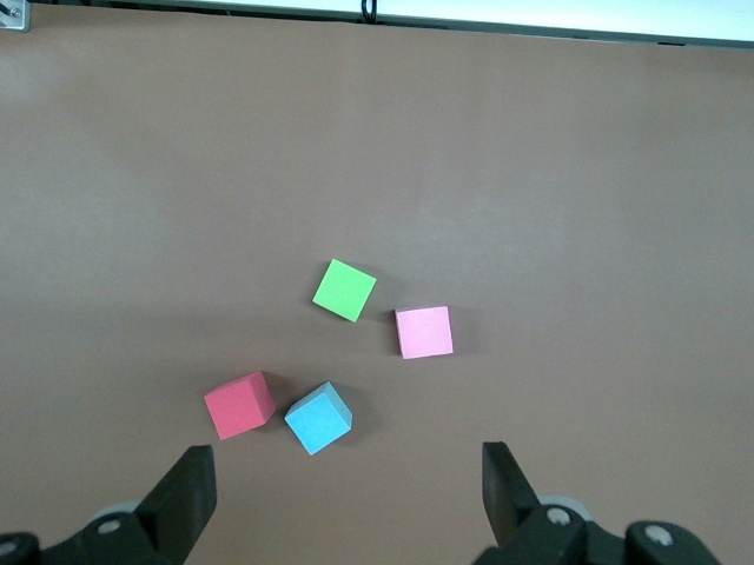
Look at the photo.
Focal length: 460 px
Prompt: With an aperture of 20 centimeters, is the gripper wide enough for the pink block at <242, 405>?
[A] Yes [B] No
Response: [A]

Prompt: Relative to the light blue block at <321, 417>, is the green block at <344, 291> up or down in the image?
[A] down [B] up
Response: [B]

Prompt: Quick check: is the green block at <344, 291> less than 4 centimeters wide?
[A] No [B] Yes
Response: [A]

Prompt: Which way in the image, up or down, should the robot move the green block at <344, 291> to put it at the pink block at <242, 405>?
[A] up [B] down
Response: [B]

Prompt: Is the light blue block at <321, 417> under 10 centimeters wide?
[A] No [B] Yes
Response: [B]

